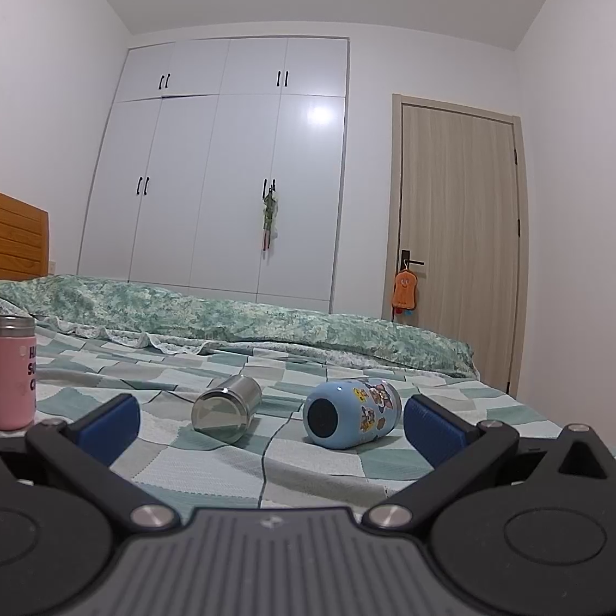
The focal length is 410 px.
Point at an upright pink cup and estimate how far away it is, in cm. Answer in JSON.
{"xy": [0, 371], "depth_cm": 32.6}
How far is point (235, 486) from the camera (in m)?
0.305
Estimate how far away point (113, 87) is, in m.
2.640
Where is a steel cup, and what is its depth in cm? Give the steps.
Position in the image: (226, 408)
Opposite edges: (201, 393), (252, 418)
Size in pixels = sqrt((252 - 201)^2 + (418 - 393)^2) = 57 px
Real size: about 6.2 cm
Distance from the camera = focal length * real size / size in pixels = 410 * 6.2 / 57 = 44.6 cm
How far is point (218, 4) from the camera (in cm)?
237.3
